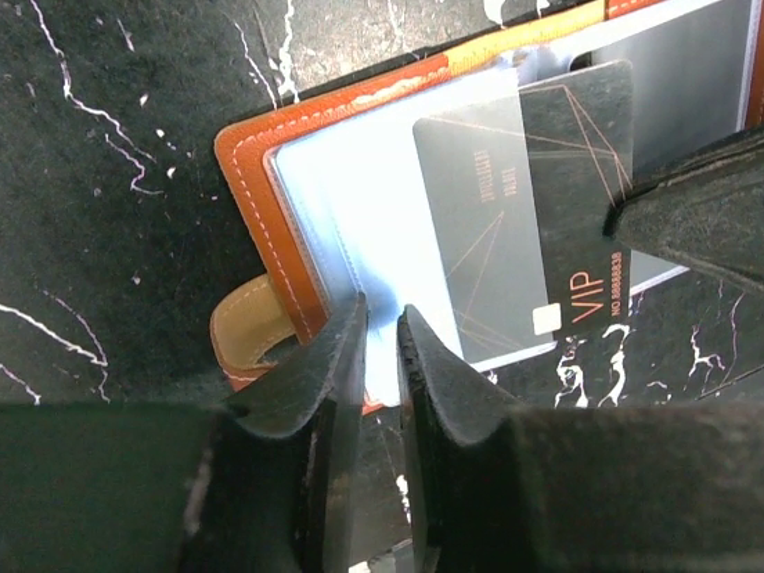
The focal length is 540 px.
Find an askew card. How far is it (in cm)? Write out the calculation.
Position in the image: (523, 188)
Endpoints: (437, 239), (619, 195)
Apparent span = √((619 − 437)² + (239 − 195)²) = 187 px
Real span ≈ 5.3 cm
Depth = focal length × real span / apparent span = 540 × 5.3 / 187 = 15.3 cm
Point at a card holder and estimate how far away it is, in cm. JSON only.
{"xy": [289, 292], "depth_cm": 13.9}
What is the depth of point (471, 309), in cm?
15.6
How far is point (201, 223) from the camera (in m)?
0.130
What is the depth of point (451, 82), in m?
0.125
